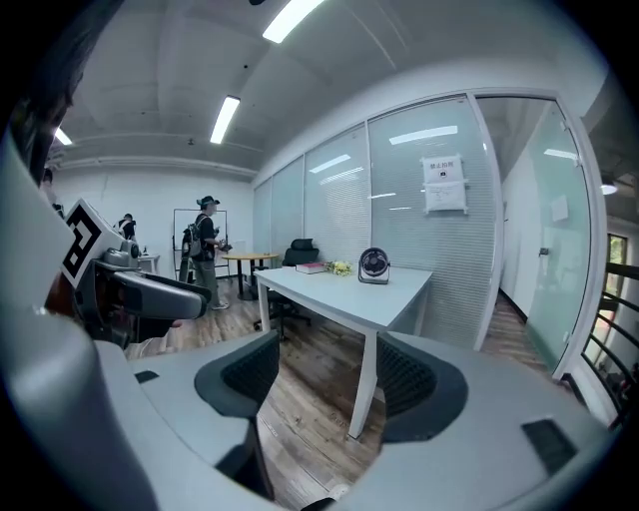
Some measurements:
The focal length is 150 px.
Q1. Need the farther of point <264, 284> and point <223, 319> from the camera.
A1. Point <223, 319> is deeper.

Q2. How far away from the viewer does point <303, 311> sit?
A2. Point <303, 311> sits about 2.11 metres away.

Q3. does the camera sit more than 3 metres from point <432, 248>
Return a boolean.
A3. False

